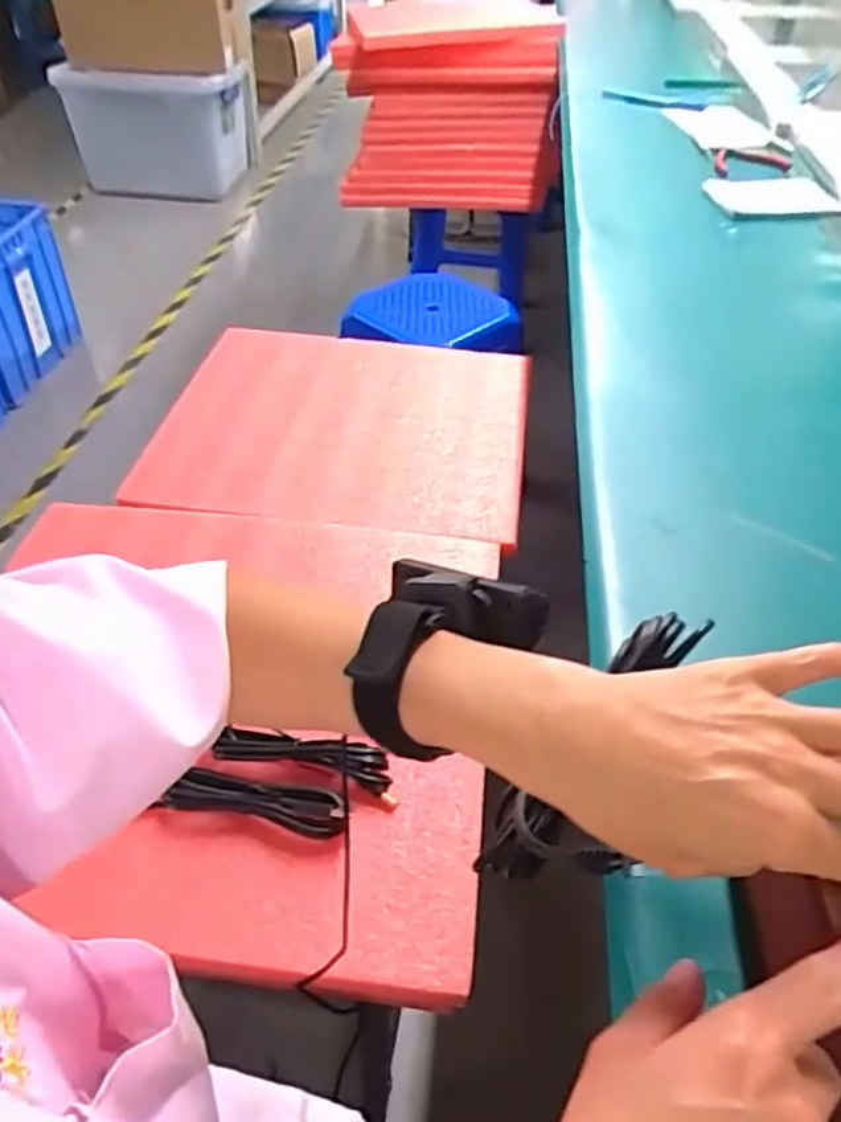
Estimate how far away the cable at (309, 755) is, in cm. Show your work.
Endpoints: (222, 734), (392, 782)
True size ≈ 14.1 cm
Size in the image = √((392 - 222)² + (782 - 734)²) = 177 px
Focal length ≈ 760 px
Depth = focal length · true size / size in the image = 760 · 14.1 / 177 = 60.5 cm
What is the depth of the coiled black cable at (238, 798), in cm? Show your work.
Endpoints: (169, 787), (344, 821)
True size ≈ 13.4 cm
Size in the image = √((344 - 169)² + (821 - 787)²) = 178 px
Depth = focal length · true size / size in the image = 760 · 13.4 / 178 = 57.2 cm
